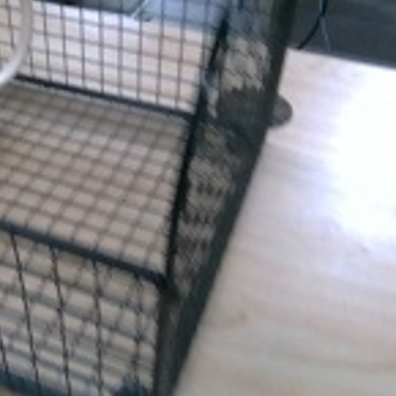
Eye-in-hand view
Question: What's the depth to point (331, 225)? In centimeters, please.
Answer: 32.4

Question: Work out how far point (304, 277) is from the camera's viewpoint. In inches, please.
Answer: 11.6

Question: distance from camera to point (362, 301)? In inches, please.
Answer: 11.3

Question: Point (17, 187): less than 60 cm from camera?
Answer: Yep.

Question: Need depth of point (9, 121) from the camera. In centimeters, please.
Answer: 35.9

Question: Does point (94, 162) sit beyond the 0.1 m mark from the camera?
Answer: Yep.

